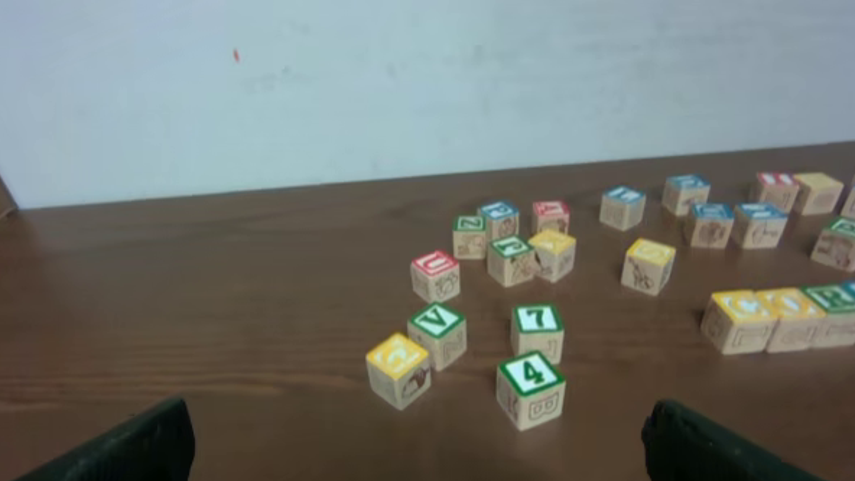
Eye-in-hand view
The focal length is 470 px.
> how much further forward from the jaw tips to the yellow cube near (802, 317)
~18.1 centimeters
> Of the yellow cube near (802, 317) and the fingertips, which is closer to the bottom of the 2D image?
The fingertips
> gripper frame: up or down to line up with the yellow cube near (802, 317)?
Down
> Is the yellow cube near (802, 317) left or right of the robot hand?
Right
